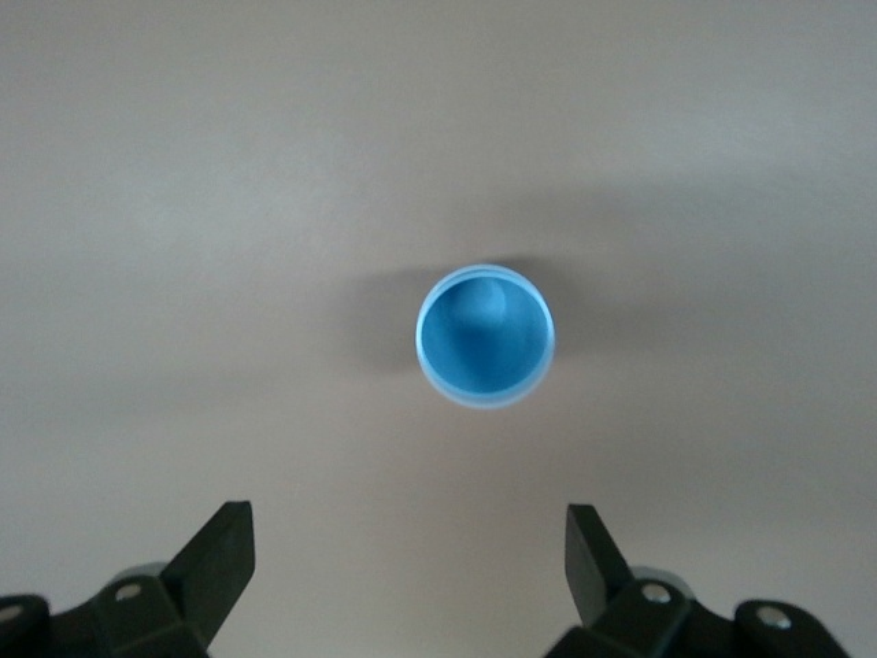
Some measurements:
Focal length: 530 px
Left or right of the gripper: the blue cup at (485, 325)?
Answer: Going by the photo, right.
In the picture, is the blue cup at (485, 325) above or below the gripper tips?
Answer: In the picture, the blue cup at (485, 325) is above the gripper tips.
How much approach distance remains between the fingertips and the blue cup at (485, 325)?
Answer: Estimated 22.9 cm.
